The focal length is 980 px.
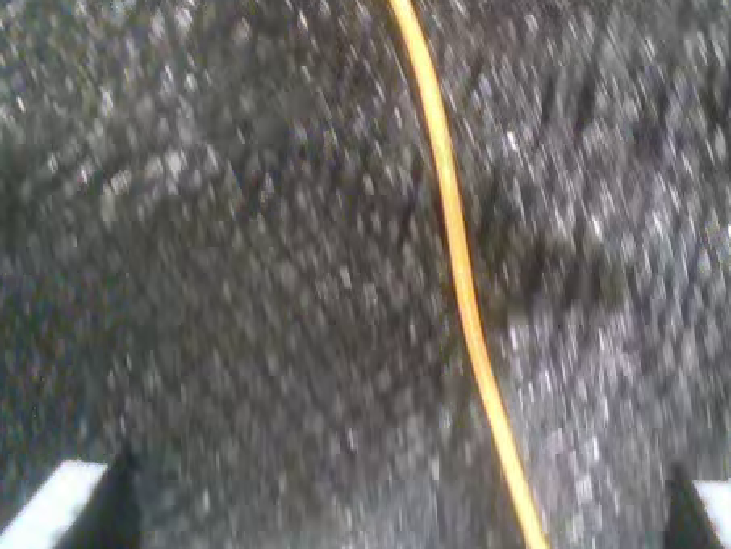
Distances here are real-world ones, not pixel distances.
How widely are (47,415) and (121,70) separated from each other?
0.113m

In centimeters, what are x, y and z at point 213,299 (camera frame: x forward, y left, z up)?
(32.3, 4.9, -0.8)

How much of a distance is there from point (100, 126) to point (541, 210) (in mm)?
146

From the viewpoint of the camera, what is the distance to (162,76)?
319mm

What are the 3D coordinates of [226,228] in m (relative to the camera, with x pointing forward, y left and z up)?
(0.323, 0.045, 0.015)

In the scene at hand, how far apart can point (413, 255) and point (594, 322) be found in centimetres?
6.4

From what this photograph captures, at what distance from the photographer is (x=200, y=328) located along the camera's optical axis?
323 millimetres

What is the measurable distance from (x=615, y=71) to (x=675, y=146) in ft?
0.103

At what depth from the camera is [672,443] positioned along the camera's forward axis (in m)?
0.326

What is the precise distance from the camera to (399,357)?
325 mm

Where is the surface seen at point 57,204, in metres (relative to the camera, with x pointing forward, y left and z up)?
(0.321, 0.099, 0.023)

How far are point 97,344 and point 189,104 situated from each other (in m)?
0.083

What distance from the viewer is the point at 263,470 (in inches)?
12.77

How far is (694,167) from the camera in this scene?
319 millimetres

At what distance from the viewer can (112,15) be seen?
1.043 feet

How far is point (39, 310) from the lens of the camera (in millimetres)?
322

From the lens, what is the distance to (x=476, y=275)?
0.323 metres

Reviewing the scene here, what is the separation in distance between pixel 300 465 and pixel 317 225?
79mm
